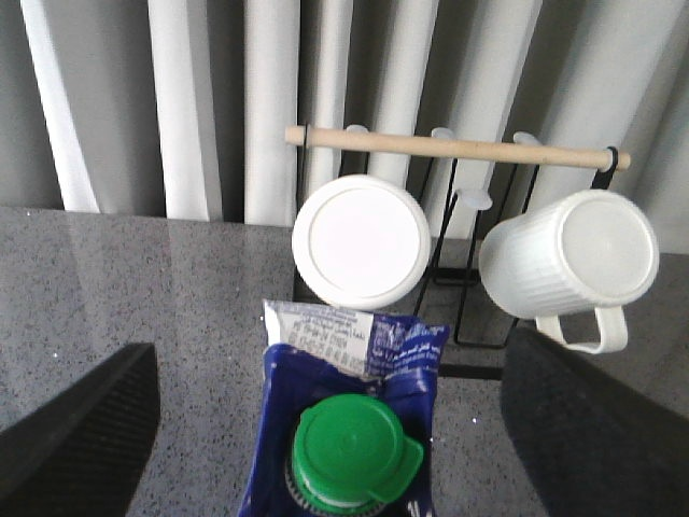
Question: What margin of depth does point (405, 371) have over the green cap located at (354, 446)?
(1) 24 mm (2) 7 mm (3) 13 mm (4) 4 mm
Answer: (1) 24 mm

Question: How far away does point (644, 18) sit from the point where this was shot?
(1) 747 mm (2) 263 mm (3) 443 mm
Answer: (3) 443 mm

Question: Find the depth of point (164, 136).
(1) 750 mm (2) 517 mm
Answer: (2) 517 mm

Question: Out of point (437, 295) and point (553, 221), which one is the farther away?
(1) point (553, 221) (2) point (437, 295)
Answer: (2) point (437, 295)

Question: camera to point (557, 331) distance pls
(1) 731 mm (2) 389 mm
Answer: (2) 389 mm

